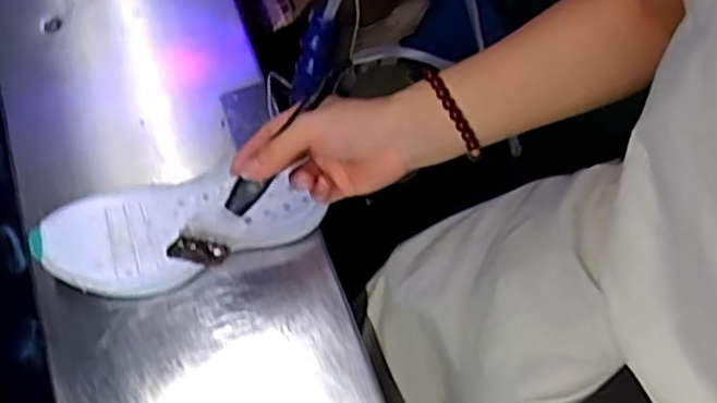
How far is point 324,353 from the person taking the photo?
1.829 feet

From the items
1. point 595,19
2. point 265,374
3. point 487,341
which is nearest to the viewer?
point 595,19

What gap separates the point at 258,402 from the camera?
55.4 centimetres

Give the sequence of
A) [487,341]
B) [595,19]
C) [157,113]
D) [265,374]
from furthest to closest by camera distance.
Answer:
1. [157,113]
2. [265,374]
3. [487,341]
4. [595,19]

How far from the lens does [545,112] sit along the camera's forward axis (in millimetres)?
455

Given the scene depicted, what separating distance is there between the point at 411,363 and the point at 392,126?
0.21 m

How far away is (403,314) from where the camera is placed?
1.937 feet

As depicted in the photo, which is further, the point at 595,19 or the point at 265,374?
the point at 265,374

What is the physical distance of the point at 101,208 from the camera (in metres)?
0.59

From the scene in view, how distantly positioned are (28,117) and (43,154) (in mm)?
36

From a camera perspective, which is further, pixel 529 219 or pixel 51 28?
pixel 51 28

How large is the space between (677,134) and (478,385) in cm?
25.6

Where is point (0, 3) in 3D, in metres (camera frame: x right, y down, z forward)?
(-0.341, -0.188, 0.691)

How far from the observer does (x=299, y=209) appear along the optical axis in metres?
0.57

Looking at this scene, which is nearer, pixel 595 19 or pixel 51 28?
pixel 595 19

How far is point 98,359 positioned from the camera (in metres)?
0.57

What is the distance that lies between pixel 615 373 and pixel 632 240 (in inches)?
3.45

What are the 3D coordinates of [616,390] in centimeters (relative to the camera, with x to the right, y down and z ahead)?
(13.8, 10.1, 38.8)

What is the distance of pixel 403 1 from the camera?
1143 mm

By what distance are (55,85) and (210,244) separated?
0.30 metres

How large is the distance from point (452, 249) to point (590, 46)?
205 millimetres

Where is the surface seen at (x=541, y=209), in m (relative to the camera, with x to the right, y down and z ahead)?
(0.125, 0.006, 0.496)

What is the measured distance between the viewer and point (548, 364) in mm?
424
